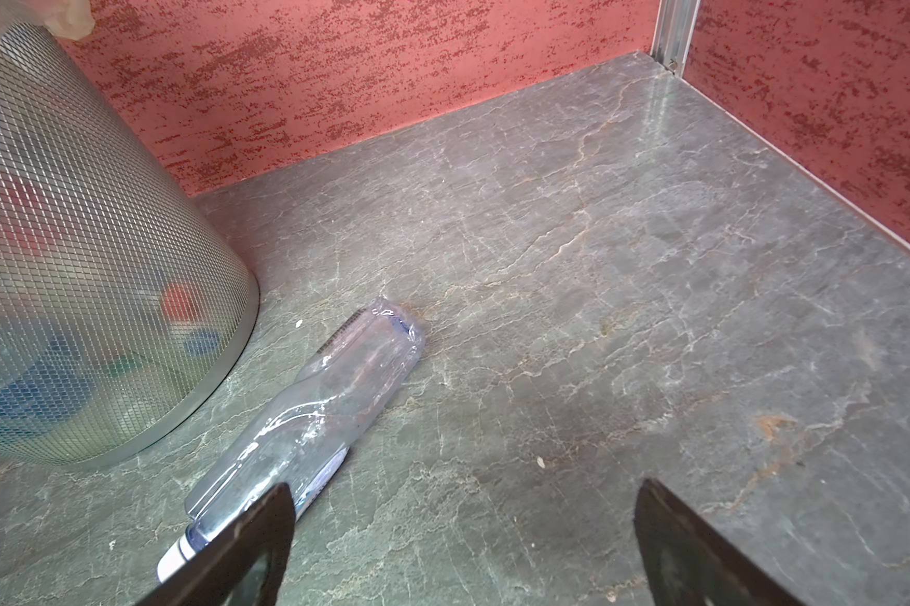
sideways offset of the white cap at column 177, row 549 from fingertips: Left 14.8 cm.
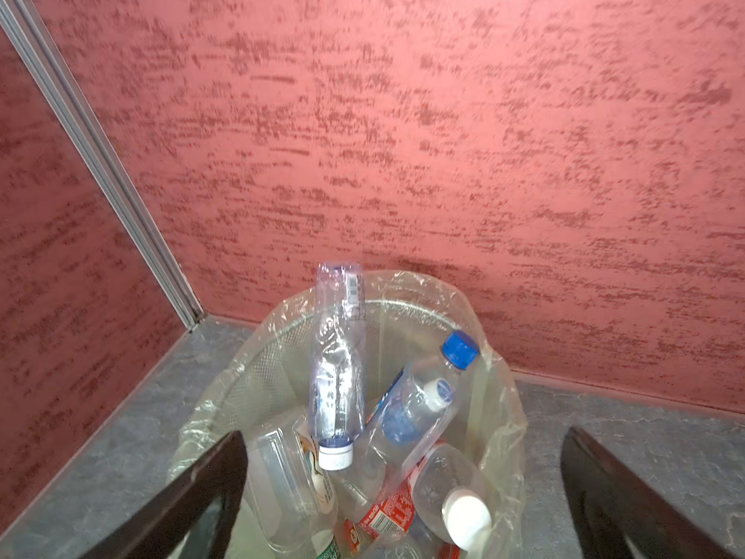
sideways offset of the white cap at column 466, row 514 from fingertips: Right 5.0 cm.
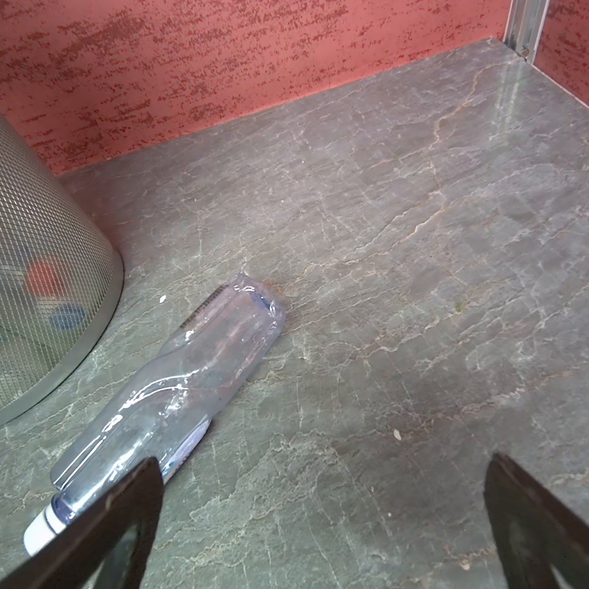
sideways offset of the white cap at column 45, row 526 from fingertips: Left 14.5 cm.
